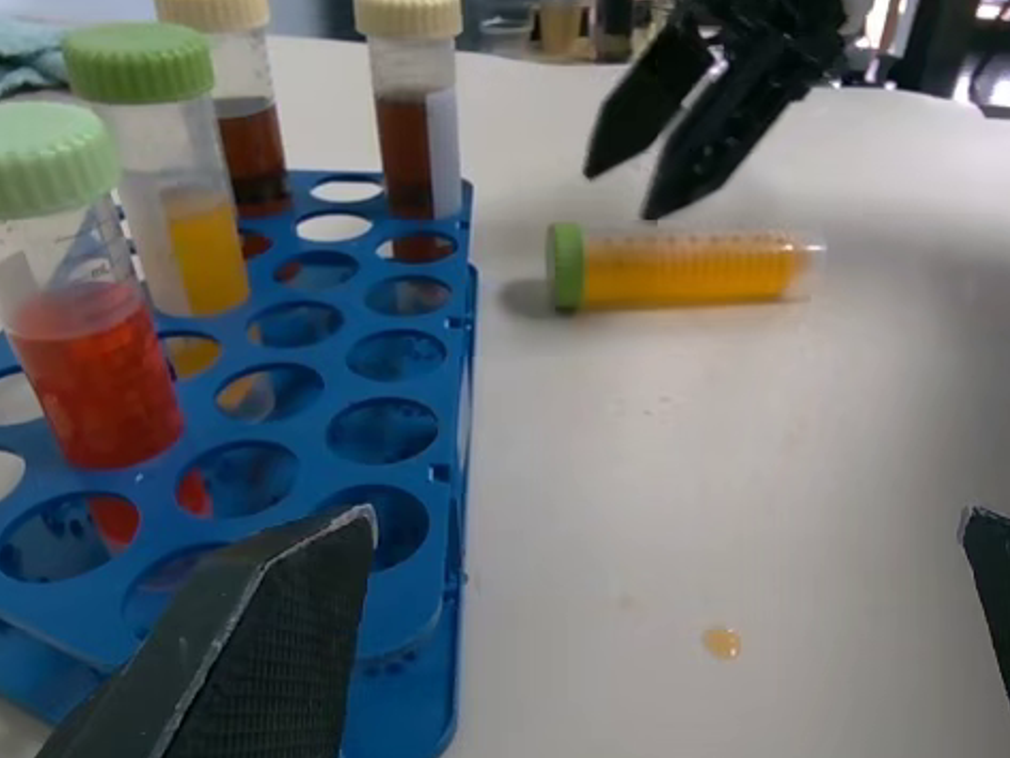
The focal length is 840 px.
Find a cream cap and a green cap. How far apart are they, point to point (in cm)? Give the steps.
Cream cap: at (398, 9), depth ≈ 26.4 cm
Green cap: at (122, 62), depth ≈ 19.9 cm
Offset across the image ≈ 7.1 cm
Depth offset = 26.4 - 19.9 = 6.5 cm
Distance = sqrt(offset across the image^2 + depth offset^2) = sqrt(7.1^2 + 6.5^2) = 9.6 cm
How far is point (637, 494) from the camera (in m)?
0.262
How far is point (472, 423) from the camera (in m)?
0.286
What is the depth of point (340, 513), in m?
0.092
